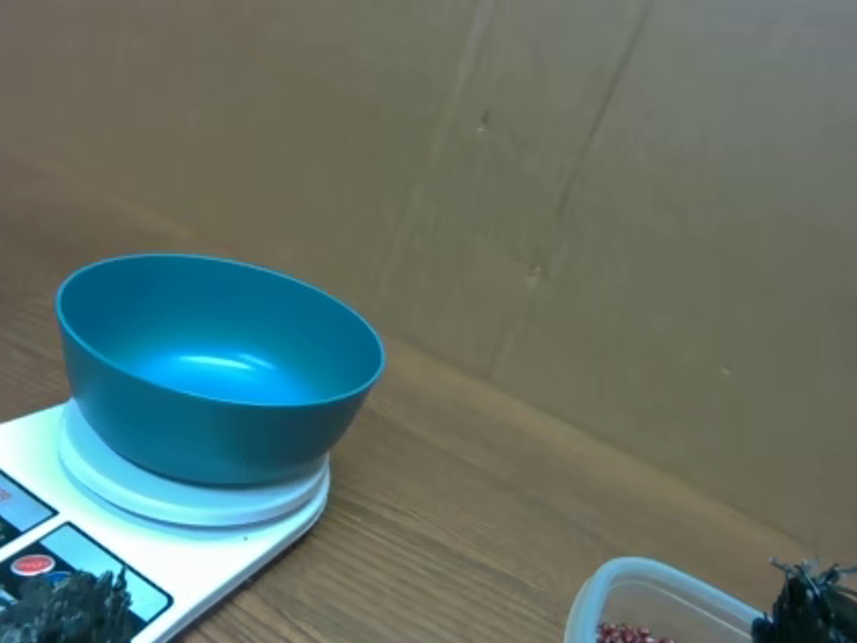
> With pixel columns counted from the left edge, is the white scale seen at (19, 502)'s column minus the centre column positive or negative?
negative
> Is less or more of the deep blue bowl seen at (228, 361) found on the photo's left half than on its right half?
more
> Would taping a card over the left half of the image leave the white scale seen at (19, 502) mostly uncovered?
no
